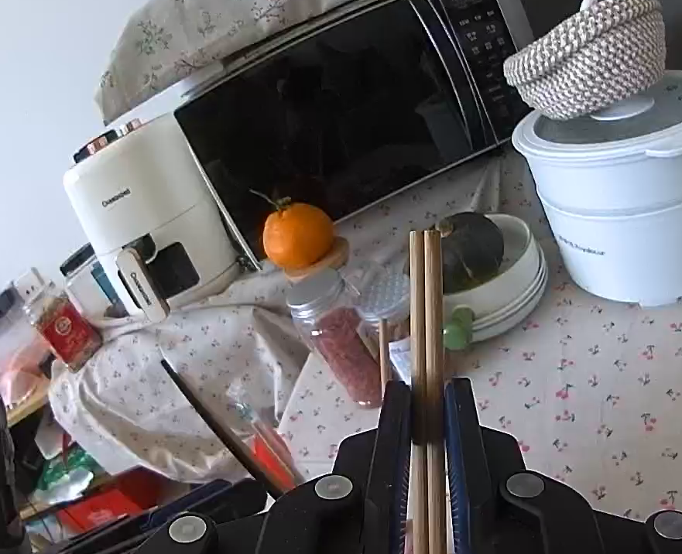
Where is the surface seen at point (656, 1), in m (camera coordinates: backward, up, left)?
(-0.313, 0.260, -0.276)

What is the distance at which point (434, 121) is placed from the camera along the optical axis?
0.596 m

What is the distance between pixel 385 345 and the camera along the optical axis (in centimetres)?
43.3

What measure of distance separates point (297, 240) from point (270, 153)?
0.145 m

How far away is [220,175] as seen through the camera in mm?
599

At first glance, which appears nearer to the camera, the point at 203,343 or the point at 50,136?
the point at 203,343

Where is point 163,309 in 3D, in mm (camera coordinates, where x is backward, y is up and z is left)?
(-666, -46, 262)

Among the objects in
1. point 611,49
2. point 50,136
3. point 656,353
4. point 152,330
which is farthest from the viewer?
point 50,136

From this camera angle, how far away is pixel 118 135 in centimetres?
68.9

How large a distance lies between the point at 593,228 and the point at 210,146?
460 mm

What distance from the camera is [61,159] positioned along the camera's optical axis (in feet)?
2.911

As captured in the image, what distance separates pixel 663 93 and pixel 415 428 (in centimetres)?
44.7

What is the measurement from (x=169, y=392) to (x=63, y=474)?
1.323 feet

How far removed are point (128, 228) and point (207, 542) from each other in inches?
26.95

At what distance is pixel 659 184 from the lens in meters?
0.316

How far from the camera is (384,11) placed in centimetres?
52.7

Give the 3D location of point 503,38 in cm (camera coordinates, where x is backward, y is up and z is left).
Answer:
(-54.5, 31.7, -20.2)

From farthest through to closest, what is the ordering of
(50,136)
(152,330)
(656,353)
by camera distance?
(50,136) → (152,330) → (656,353)

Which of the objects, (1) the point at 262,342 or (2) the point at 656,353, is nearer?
(2) the point at 656,353

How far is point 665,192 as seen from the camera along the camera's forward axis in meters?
0.317

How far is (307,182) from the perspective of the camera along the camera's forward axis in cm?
61.9

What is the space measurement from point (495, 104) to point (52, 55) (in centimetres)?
89.0

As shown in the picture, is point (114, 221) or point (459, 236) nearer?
point (459, 236)
